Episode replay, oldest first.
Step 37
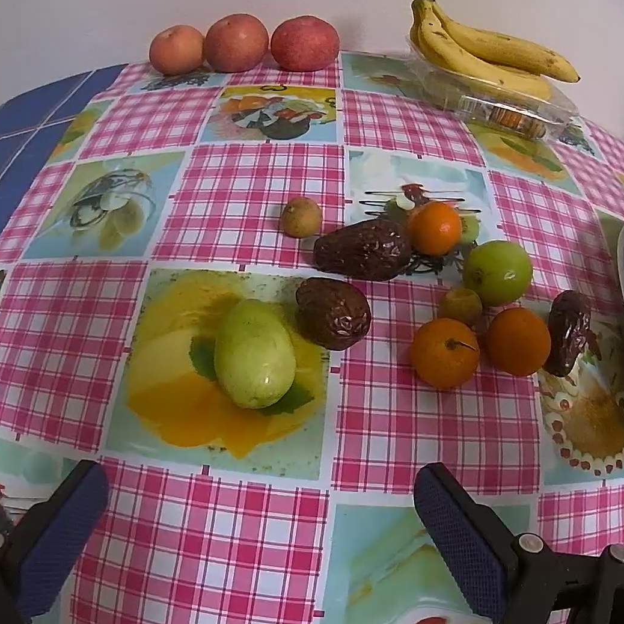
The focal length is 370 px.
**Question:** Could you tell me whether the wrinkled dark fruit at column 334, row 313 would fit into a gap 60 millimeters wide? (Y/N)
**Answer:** Y

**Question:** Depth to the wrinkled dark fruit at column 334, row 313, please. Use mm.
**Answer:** Close to 173 millimeters.

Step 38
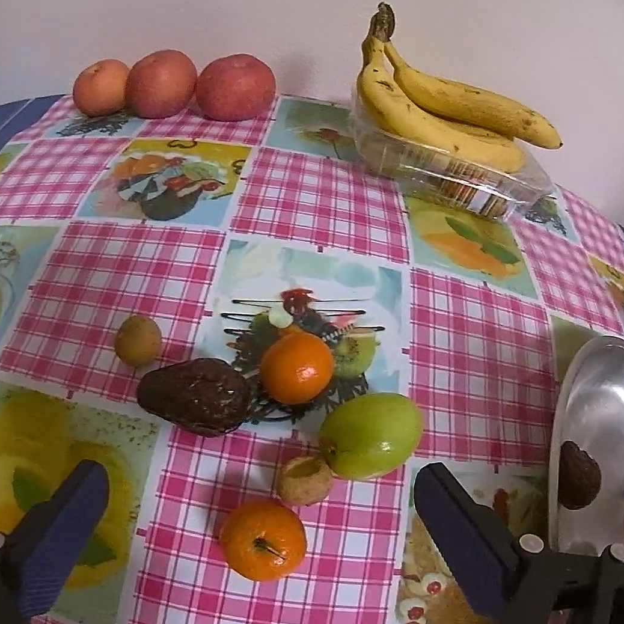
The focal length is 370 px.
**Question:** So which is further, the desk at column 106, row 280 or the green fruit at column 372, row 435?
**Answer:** The desk.

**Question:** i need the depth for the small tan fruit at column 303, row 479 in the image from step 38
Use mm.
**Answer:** Depth: 153 millimeters.

